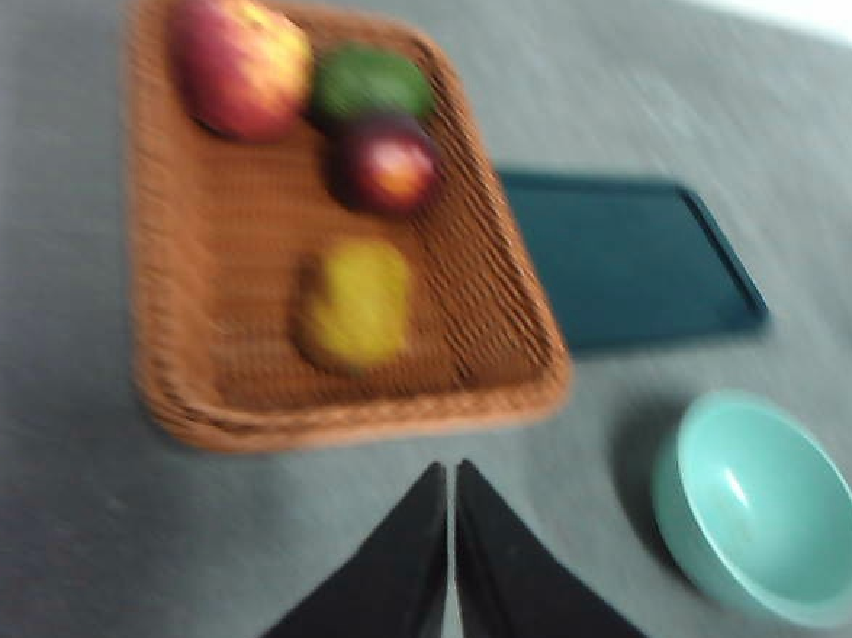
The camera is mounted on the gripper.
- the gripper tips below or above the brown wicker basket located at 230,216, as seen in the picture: below
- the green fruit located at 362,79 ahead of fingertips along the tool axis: 12.5in
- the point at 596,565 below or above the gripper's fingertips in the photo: below
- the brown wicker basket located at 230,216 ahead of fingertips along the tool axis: 10.1in
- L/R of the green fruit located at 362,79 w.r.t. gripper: left
